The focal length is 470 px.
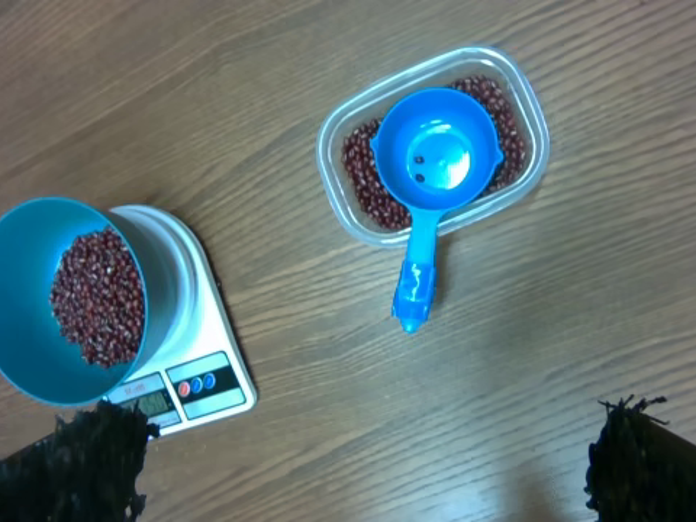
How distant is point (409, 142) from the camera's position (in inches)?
14.48

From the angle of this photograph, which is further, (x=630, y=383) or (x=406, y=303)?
(x=630, y=383)

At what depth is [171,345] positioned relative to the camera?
1.462 ft

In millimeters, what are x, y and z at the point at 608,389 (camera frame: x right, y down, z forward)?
(215, 106, 375)

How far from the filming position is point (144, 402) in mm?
469

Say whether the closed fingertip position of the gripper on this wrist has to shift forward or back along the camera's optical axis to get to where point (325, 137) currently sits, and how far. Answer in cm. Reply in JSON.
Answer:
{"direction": "forward", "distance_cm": 25.7}

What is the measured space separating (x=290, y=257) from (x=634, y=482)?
377 mm

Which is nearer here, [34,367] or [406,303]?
[406,303]

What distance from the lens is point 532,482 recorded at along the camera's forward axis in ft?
1.299

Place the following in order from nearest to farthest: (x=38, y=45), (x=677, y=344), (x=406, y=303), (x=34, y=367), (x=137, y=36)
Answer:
(x=406, y=303)
(x=677, y=344)
(x=34, y=367)
(x=137, y=36)
(x=38, y=45)

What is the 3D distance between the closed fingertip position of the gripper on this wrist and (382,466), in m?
0.370

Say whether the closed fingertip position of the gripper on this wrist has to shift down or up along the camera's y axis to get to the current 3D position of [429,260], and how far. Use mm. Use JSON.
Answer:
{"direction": "up", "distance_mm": 35}

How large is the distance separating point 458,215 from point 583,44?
0.183 meters

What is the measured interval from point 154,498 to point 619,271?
49.8cm

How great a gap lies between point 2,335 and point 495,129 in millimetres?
435

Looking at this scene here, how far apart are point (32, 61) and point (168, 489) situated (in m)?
0.463

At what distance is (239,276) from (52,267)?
0.171 meters

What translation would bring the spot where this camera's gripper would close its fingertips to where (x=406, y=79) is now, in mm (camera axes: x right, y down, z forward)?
(38, -166, 243)

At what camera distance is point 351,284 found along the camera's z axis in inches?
16.81

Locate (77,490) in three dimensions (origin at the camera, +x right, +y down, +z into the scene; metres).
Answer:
(-0.043, 0.037, 0.078)

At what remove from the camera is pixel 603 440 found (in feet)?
0.302

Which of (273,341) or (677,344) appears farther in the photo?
(273,341)

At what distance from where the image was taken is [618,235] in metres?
0.366

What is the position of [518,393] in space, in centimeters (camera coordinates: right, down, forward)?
(14.6, 11.4, 39.5)

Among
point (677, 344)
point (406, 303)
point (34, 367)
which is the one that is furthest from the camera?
point (34, 367)

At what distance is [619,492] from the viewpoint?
0.278 feet

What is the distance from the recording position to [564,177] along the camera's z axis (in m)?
0.374
